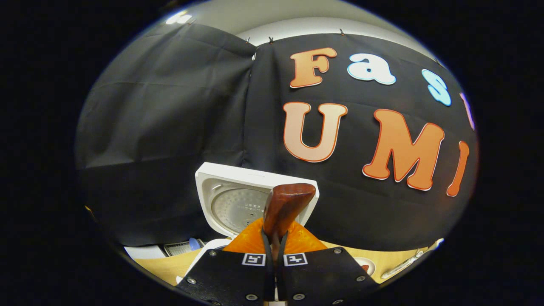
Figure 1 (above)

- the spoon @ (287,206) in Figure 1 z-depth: 7.7cm
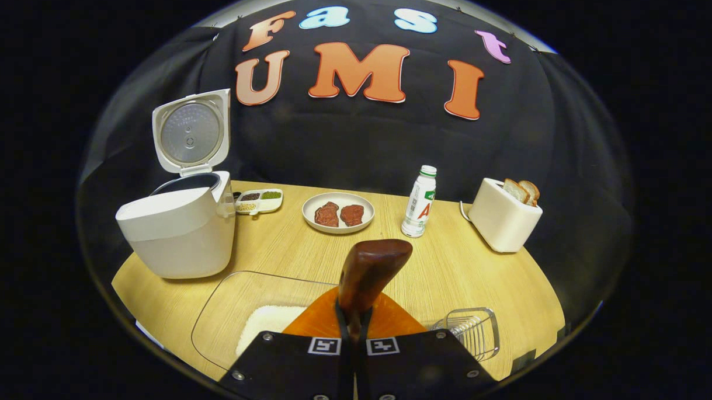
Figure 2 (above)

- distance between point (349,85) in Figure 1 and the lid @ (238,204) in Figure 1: 64.7cm
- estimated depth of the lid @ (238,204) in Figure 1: 22.7cm
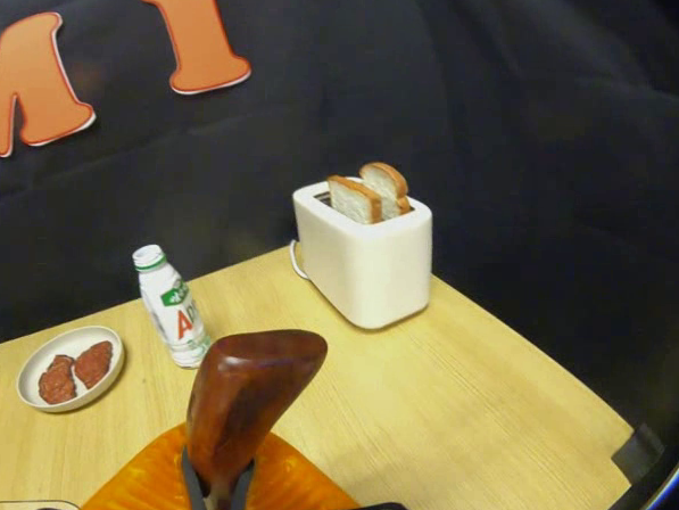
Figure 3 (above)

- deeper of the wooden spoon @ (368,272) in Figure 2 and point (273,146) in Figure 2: point (273,146) in Figure 2
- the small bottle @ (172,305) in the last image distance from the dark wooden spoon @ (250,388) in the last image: 35.7cm
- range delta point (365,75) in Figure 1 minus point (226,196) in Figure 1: 17.5cm
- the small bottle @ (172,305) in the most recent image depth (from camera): 38.6cm
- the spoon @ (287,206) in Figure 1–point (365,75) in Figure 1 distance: 68.4cm
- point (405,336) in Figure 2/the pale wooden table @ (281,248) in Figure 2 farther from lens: the pale wooden table @ (281,248) in Figure 2
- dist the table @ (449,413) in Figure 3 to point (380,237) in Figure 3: 22.4cm
